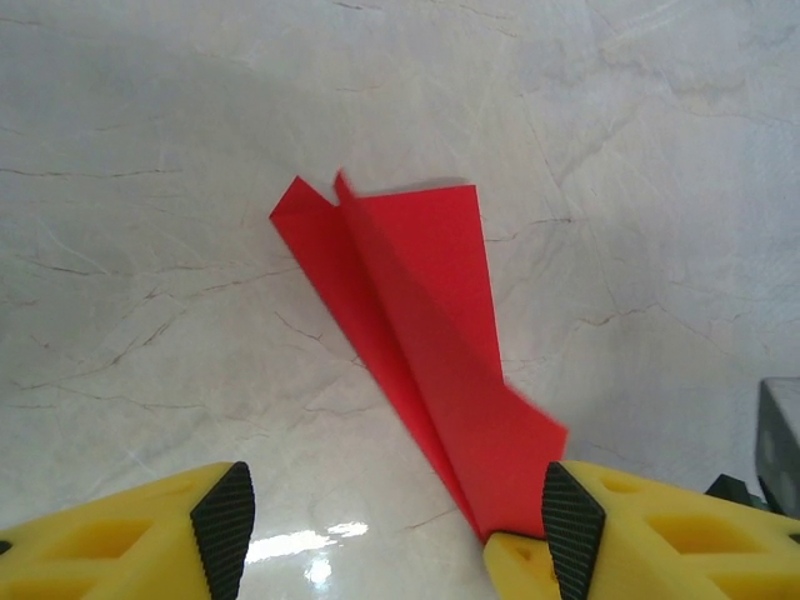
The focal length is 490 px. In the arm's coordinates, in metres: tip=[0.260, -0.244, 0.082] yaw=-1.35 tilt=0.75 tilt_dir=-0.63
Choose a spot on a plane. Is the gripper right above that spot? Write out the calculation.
Plane: pixel (411, 336)
Spot straight below the gripper: (269, 423)
Gap right in the image ≈ 0.048 m
Gap up in the image ≈ 0.024 m
Image right, in the arm's axes = (cos(yaw), sin(yaw)) = (cos(-1.35), sin(-1.35)) = (0.219, -0.976)
Image up, in the arm's axes = (-sin(yaw), cos(yaw)) = (0.976, 0.219)
Move = gap right × image right + gap up × image up = 0.048 × (0.219, -0.976) + 0.024 × (0.976, 0.219) = (0.034, -0.042) m
Target = tip + move = (0.260, -0.244) + (0.034, -0.042) = (0.294, -0.286) m
Distance to move = √(0.034² + (-0.042)²) = 0.054 m
Lined up (within 0.02 m)? 0.054 ≥ 0.02, so no
